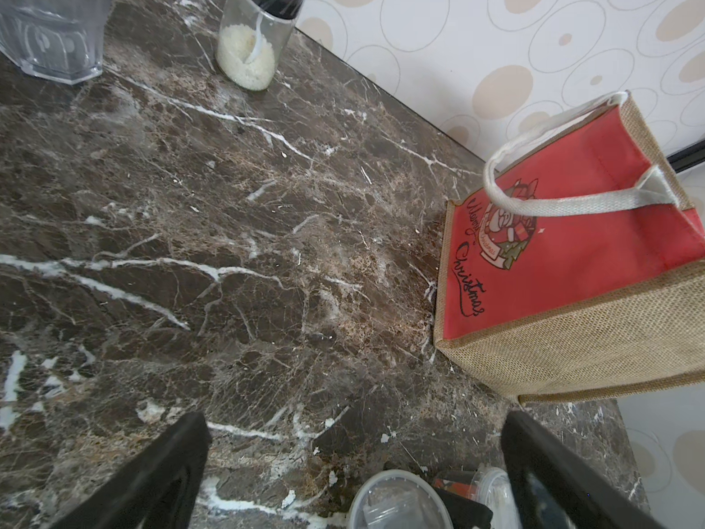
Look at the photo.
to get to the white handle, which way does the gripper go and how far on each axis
The move is 22.9 cm to the right, 2.5 cm up and 16.7 cm forward.
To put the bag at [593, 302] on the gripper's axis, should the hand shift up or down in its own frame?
For pointing at the bag at [593, 302], the required vertical shift in the gripper's own frame is down.
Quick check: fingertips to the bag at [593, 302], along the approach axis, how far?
15.0 cm forward.
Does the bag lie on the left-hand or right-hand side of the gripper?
Right.
